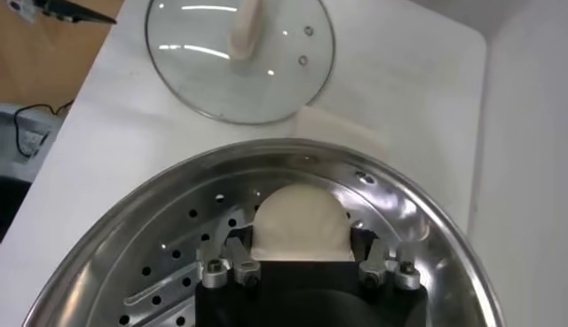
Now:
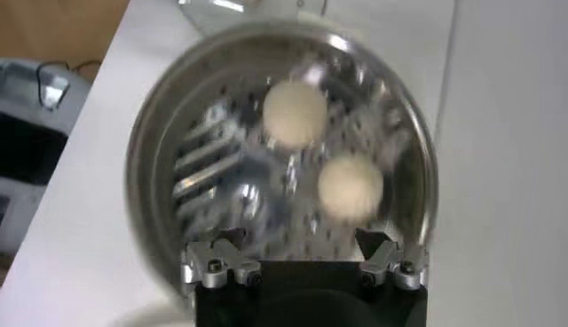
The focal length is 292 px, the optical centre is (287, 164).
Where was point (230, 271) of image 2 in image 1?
on the gripper
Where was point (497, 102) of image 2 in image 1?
[544, 206]
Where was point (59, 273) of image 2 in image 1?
out of view
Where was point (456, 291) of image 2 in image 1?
out of view
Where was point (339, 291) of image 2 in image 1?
on the gripper
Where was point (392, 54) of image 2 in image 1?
[412, 151]
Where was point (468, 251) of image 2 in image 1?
out of view
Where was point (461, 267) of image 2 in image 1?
out of view
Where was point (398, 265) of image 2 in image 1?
on the gripper
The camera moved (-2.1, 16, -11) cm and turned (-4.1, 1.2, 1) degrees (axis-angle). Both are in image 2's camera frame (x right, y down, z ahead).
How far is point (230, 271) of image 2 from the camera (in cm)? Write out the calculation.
Match in image 1: it moves with the camera, so can't triangulate
Estimated depth ≈ 15.1 cm
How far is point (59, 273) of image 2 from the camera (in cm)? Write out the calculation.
Match in image 1: out of view, so can't triangulate
Estimated depth ≈ 40.4 cm
